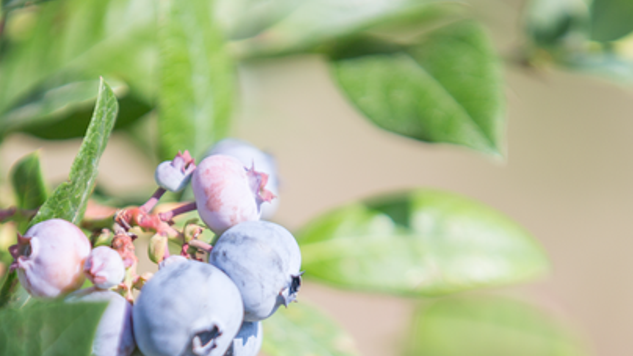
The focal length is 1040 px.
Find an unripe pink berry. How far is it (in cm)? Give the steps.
Location: (50, 259)
Edge pixels: (32, 295), (69, 223)
Size in the image = √((69 − 32)² + (295 − 223)²) = 81 px
True size ≈ 1.0 cm
Distance = focal length × true size / size in the image = 1040 × 1.0 / 81 = 12.8 cm
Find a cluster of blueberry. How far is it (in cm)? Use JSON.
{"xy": [182, 287], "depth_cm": 12.9}
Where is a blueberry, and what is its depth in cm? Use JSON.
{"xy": [187, 316], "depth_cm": 12.7}
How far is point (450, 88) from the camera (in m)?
0.190
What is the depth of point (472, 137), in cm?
17.8
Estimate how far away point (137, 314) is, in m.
0.133
